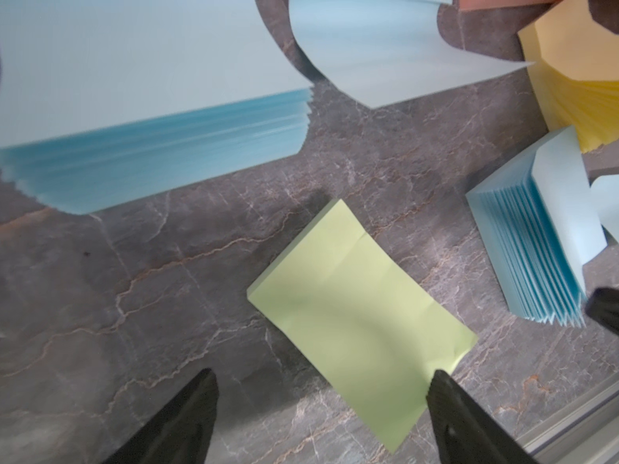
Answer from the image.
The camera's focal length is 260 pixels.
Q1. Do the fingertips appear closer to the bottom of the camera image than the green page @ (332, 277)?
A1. Yes.

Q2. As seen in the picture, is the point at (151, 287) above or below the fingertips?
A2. The point at (151, 287) appears above the fingertips in the picture.

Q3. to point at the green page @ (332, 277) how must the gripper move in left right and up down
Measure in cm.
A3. Jog 0.5 cm to the right and 2.7 cm up.

